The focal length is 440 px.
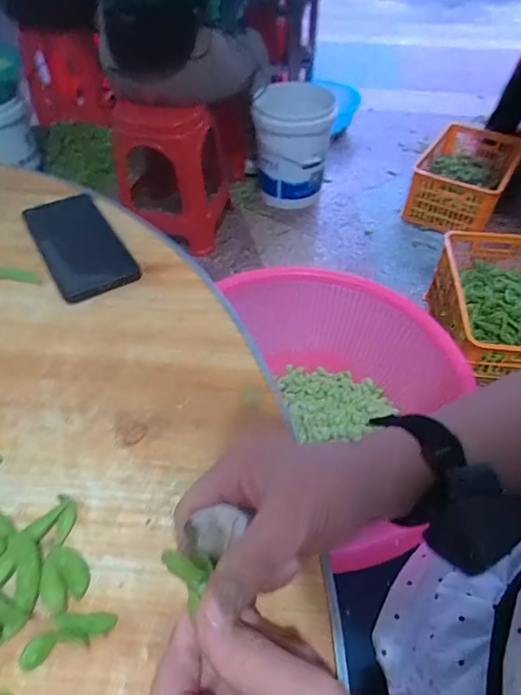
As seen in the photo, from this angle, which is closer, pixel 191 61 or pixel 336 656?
pixel 336 656

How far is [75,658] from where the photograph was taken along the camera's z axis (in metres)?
0.24

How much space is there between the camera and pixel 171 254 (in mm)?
453

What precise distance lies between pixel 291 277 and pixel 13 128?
4.892ft

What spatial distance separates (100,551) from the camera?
0.909 ft

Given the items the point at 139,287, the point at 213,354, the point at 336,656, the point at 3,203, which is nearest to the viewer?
the point at 336,656

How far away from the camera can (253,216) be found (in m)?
1.92

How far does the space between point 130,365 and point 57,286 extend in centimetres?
12.1

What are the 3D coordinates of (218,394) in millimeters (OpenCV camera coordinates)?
(-33, 37, 348)

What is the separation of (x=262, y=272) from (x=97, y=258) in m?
0.27

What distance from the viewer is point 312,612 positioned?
25.4 centimetres

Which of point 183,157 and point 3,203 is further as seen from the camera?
point 183,157

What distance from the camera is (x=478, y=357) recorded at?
1095 millimetres

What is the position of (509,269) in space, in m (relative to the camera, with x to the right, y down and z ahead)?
(0.759, -0.239, 1.356)

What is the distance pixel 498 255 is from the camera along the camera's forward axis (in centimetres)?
135.4

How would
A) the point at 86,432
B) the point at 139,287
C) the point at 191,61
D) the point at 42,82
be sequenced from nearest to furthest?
the point at 86,432 → the point at 139,287 → the point at 191,61 → the point at 42,82

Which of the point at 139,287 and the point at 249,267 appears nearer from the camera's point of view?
the point at 139,287

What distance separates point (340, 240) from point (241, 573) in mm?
1726

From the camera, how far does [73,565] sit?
266 millimetres

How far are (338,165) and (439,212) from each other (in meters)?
0.71

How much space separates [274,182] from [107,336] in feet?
6.02

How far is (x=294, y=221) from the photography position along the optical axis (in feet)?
6.40

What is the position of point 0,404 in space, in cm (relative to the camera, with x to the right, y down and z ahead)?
(-20.0, 4.4, 34.1)
